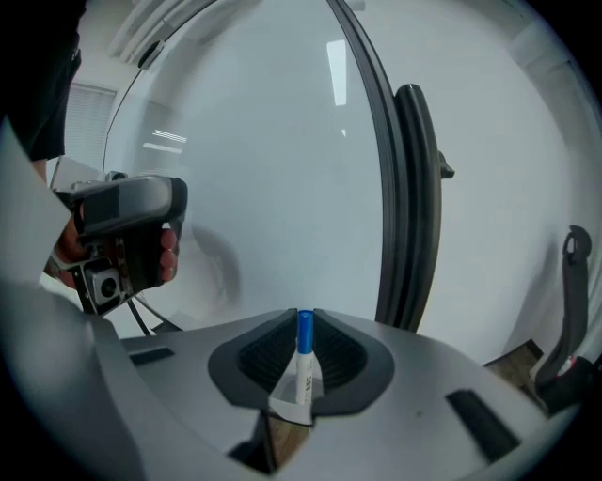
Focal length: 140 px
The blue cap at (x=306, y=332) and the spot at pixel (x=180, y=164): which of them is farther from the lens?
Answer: The spot at pixel (x=180, y=164), by depth.
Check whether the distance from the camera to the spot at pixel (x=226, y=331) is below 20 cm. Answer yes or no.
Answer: yes
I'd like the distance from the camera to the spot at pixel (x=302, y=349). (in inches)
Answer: The spot at pixel (x=302, y=349) sits about 3.8 in away.
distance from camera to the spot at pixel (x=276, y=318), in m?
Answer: The depth is 0.089 m.
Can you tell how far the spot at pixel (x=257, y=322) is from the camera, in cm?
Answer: The camera is 7.9 cm from the spot at pixel (x=257, y=322).
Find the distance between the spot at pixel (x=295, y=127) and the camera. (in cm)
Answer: Around 11.4 cm.
